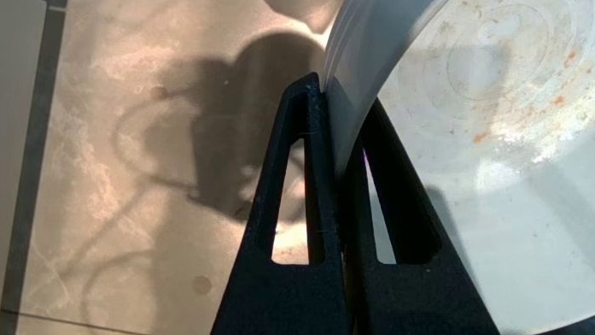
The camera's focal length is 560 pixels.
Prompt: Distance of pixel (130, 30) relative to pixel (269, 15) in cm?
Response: 16.0

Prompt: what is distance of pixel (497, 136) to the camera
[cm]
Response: 17.4

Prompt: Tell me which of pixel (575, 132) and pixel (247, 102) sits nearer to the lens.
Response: pixel (575, 132)

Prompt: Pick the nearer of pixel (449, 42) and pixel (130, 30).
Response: pixel (449, 42)

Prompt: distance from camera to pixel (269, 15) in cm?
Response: 62.6

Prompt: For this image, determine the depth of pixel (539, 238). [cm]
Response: 17.4

